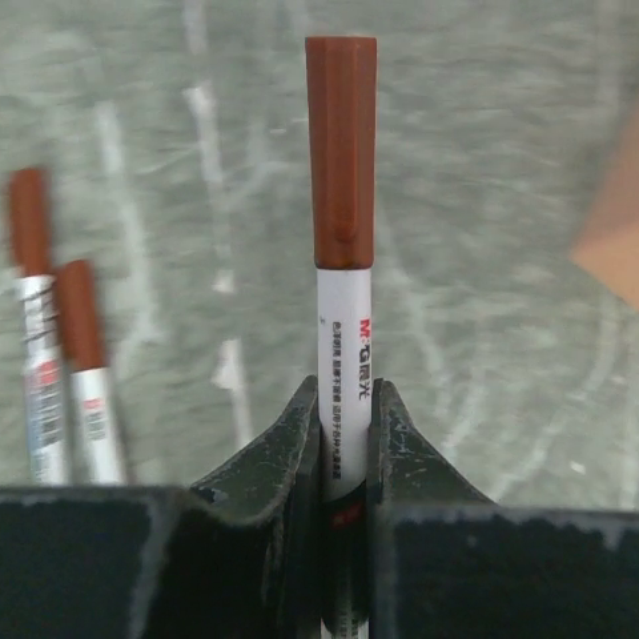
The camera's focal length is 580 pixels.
The length of the reddish-brown cap located at (341,56) is about 1.5 in.
The estimated width of the reddish-brown cap located at (341,56) is 0.4 in.
